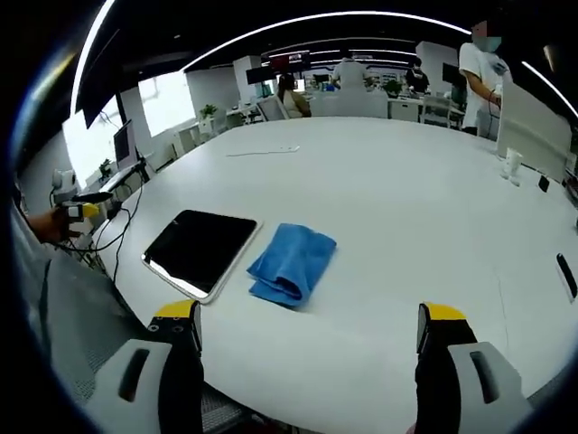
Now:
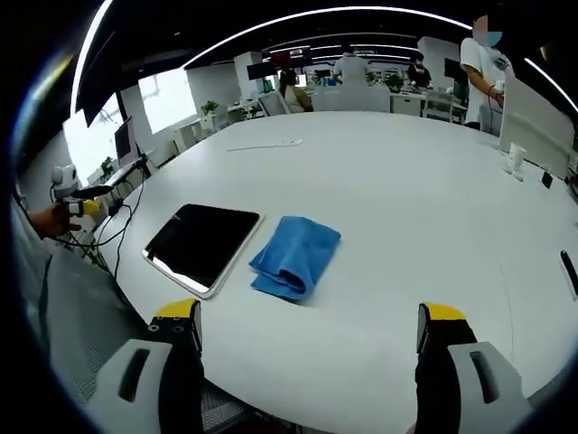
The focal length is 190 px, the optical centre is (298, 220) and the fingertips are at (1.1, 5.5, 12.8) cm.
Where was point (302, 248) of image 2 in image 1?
[299, 256]
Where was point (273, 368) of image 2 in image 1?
[271, 371]
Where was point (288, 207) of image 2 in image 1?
[285, 214]
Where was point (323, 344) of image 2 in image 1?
[320, 349]
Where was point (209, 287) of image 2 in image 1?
[207, 293]
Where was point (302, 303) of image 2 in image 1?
[299, 309]
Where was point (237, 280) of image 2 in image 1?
[235, 286]
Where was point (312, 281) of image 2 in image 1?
[308, 288]
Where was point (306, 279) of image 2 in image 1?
[302, 286]
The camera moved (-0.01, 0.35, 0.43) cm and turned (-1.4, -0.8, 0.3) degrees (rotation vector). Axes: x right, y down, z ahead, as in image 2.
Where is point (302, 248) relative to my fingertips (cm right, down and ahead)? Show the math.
In image 1: (299, 256)
Lens distortion: small
With the camera's turn undone = (299, 256) rotated by (1.4, 0.8, -0.3) degrees = (302, 251)
Disparity in y = 251 - 248 = 3 px, too small to triangulate
Estimated depth ≈ 21.6 cm
Right of the camera = (x - centre x) * depth / focal length = (302 - 298) * 21.6 / 190 = 0.5 cm
Down from the camera = (y - centre y) * depth / focal length = (248 - 220) * 21.6 / 190 = 3.2 cm
From the fingertips = (right, down, depth) - fingertips = (0.5, 3.2, 21.6) - (1.1, 5.5, 12.8) = (-0.6, -2.3, 8.8) cm
Between the fingers? no
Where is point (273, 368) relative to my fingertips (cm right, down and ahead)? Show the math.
In image 1: (271, 371)
Lens distortion: too large to triangulate
Estimated depth ≈ 13.6 cm
Right of the camera ≈ -2.4 cm
Down from the camera ≈ 13.7 cm
From the fingertips = (right, down, depth) - fingertips = (-2.4, 13.7, 13.6) - (1.1, 5.5, 12.8) = (-3.5, 8.2, 0.8) cm
Between the fingers? no
